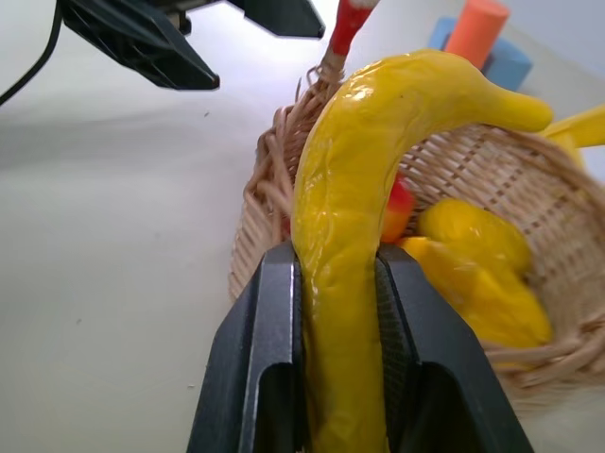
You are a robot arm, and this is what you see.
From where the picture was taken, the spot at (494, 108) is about 114 mm away.
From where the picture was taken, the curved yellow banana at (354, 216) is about 83 mm away.
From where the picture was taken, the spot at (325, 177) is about 87 mm away.
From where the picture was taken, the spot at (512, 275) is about 203 mm away.
